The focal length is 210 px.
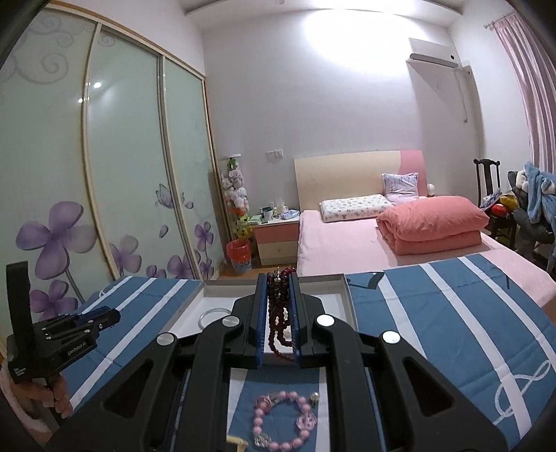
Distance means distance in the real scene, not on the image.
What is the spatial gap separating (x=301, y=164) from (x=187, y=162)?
1140 mm

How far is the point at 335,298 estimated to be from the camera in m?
0.398

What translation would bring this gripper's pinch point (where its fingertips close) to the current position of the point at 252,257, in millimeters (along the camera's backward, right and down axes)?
(-2184, -283, 313)

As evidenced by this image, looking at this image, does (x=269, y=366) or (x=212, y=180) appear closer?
(x=269, y=366)

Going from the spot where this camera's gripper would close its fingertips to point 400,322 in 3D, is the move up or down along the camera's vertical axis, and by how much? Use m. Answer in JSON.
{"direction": "down", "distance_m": 0.126}

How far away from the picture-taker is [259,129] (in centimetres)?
217.6

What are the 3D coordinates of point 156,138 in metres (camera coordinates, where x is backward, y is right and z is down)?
(-1.356, -0.932, -0.663)

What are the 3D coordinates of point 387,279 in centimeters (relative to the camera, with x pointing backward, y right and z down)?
(-42.4, 24.3, 11.9)

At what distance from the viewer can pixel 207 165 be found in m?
2.156

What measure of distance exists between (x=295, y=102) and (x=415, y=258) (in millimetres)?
1918

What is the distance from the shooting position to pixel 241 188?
2207 mm

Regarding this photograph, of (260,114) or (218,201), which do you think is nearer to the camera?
(260,114)

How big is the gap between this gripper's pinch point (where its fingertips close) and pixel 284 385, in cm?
20.2

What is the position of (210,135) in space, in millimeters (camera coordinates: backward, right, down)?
(-2226, -770, -1029)

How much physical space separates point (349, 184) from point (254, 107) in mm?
1325

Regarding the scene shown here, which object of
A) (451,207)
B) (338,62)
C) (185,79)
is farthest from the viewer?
(338,62)

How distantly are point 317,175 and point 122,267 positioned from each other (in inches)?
75.71

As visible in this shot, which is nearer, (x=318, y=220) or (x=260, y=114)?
(x=318, y=220)

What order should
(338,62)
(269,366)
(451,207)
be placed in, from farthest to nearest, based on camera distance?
(338,62) > (451,207) > (269,366)

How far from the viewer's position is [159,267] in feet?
4.342

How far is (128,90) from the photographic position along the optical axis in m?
0.976

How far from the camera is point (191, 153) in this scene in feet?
6.057

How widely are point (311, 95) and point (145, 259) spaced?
2185 mm

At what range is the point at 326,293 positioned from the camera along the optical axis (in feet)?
1.382

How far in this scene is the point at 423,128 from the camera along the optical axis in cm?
187.1

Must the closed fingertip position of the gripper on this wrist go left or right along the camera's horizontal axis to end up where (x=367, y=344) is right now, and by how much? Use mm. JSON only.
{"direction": "right", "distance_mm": 31}

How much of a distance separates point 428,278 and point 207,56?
3.015 metres
